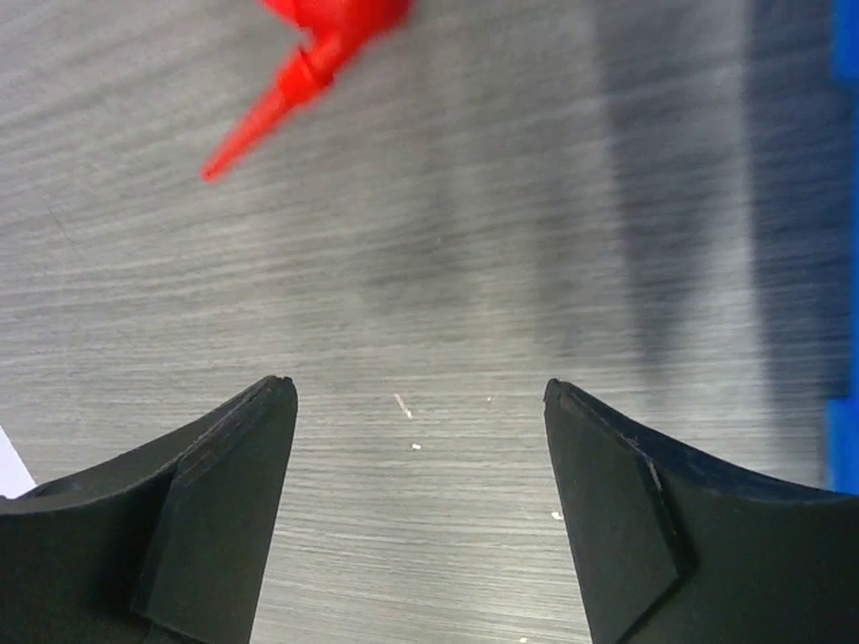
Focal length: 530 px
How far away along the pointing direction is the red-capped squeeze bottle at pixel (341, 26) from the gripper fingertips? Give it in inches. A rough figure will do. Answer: approx. 3 in
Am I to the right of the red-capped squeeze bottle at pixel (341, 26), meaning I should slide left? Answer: yep
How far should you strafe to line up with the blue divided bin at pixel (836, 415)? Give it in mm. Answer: 115 mm right
